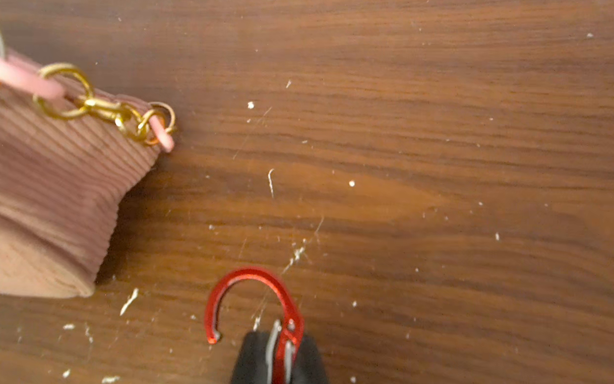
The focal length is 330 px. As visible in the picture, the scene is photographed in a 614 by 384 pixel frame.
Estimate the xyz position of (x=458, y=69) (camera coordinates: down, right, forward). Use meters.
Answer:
(-0.067, 0.086, 0.195)

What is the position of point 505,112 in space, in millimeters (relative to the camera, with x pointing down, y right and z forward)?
(-39, 101, 180)

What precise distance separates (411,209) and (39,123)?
0.541 ft

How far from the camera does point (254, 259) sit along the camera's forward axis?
0.570 ft

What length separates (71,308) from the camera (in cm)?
17.5

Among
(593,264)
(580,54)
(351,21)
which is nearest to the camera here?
(593,264)

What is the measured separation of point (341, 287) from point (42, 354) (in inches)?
6.25

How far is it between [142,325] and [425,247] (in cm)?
14.4

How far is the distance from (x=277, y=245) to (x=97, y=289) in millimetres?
104

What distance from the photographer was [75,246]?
0.460ft

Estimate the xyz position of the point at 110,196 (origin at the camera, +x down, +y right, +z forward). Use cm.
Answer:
(0.2, -9.9, 15.8)

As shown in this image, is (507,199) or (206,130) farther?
(206,130)

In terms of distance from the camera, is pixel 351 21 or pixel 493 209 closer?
pixel 493 209

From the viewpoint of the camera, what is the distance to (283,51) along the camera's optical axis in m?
0.222

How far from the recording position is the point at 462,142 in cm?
17.8

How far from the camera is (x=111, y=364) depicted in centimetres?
16.3

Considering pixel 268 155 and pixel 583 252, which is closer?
pixel 583 252

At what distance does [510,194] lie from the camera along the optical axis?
166mm

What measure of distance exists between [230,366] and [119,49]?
23.5 cm

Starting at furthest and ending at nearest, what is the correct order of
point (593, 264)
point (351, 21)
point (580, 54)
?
1. point (351, 21)
2. point (580, 54)
3. point (593, 264)

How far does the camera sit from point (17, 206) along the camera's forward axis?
0.114m

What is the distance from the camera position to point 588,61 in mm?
185

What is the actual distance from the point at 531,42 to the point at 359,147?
11.2 centimetres
